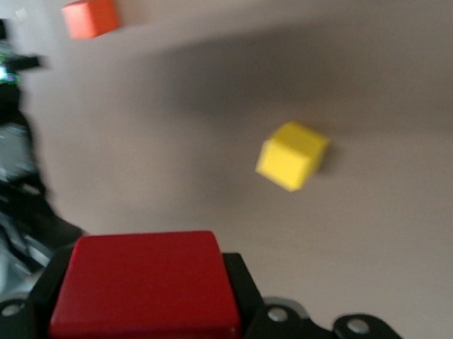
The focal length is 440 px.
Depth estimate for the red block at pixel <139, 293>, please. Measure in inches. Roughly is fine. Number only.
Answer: 5
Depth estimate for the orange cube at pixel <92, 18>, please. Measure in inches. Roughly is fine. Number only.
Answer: 24
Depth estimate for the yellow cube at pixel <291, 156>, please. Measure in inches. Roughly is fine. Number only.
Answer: 18
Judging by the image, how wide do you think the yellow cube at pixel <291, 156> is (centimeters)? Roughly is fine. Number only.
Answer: 7
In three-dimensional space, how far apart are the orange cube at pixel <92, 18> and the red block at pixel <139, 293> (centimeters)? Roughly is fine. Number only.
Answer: 52
